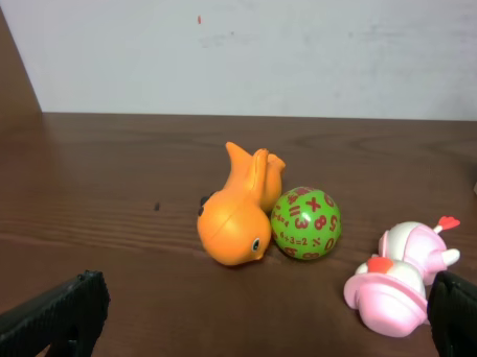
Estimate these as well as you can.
Does a rightward nudge carry the pink-and-white toy at pixel (383, 292) away from the centre or toward the centre of the image?
Away from the centre.

Leave the leftmost of the two items and take the other. Which one gets taken, the pink-and-white toy at pixel (383, 292) or the green ball?
The pink-and-white toy.

If the image is read out row by row starting from the top, is the pink-and-white toy at pixel (383, 292) reached after the green ball?
Yes.

When the green ball is pulled away from the orange toy at pixel (232, 222), which side of the green ball goes last, right or left?
Left.

Suppose a haze effect is added that grows stronger toward the top of the picture; which of the pink-and-white toy at pixel (383, 292) or the orange toy at pixel (232, 222) looks hazier?
The orange toy.

